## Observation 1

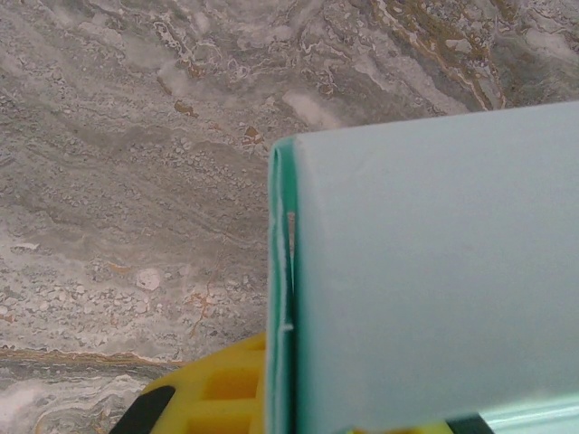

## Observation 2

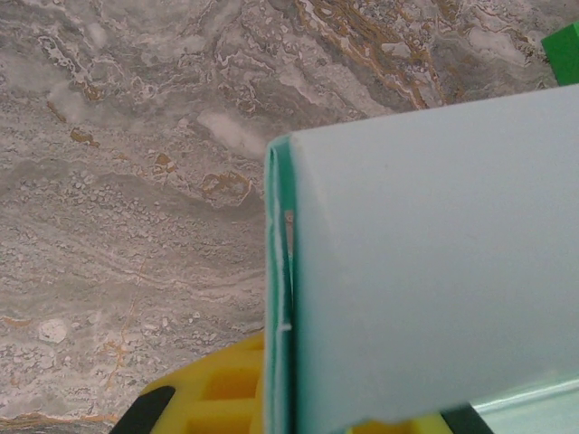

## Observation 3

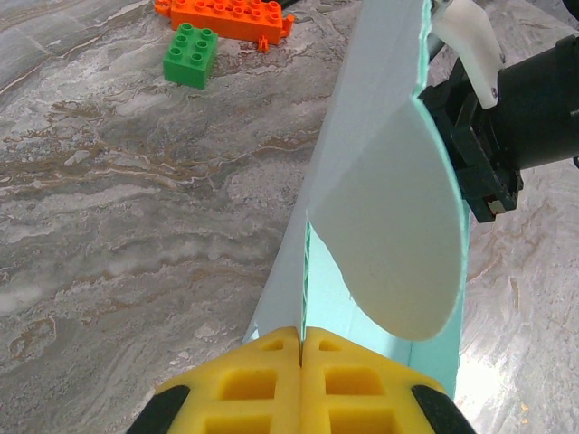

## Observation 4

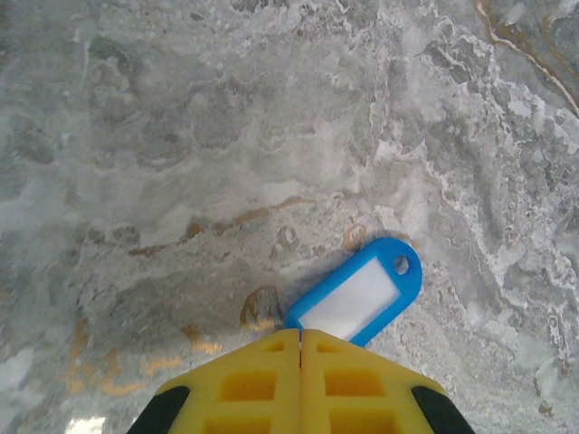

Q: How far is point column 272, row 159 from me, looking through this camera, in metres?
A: Approximately 0.095 m.
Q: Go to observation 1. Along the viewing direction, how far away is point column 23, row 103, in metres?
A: Approximately 0.158 m.
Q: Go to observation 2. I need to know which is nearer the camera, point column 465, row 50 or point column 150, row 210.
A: Point column 150, row 210.
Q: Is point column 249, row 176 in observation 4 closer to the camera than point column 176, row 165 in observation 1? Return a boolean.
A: True
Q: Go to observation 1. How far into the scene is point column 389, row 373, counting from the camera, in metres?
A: Approximately 0.067 m.
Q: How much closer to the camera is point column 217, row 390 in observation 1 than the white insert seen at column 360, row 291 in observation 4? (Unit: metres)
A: 0.040 m.
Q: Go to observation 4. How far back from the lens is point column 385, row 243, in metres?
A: Approximately 0.107 m.
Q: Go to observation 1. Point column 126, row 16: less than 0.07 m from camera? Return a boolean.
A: False
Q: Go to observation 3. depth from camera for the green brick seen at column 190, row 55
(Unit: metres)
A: Approximately 0.269 m.
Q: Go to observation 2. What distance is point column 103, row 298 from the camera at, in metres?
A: Approximately 0.152 m.
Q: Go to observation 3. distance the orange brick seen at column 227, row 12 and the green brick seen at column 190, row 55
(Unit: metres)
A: Approximately 0.072 m.
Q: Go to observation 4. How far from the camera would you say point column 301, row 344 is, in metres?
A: Approximately 0.080 m.
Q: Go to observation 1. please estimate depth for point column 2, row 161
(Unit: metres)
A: Approximately 0.155 m.
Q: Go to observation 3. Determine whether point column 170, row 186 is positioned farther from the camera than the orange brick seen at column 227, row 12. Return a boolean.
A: False
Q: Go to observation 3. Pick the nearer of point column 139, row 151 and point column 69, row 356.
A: Point column 69, row 356.
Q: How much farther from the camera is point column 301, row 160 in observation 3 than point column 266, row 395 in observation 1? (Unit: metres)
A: 0.212 m.
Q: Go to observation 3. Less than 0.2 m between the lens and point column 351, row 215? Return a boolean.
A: True
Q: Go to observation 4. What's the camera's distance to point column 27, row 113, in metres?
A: Approximately 0.076 m.
